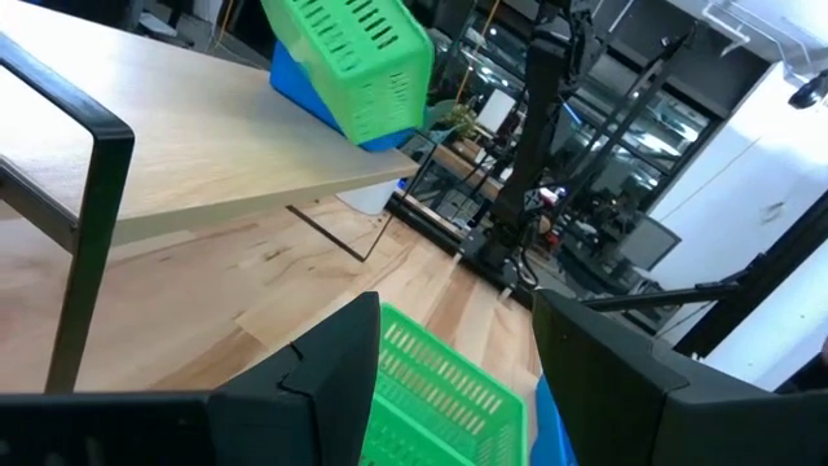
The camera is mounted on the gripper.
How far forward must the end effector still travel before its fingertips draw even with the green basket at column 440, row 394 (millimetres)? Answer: ~215 mm
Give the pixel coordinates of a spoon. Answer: No spoon in view, so I can't say.
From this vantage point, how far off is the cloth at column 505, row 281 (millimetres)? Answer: I can't spot any cloth.
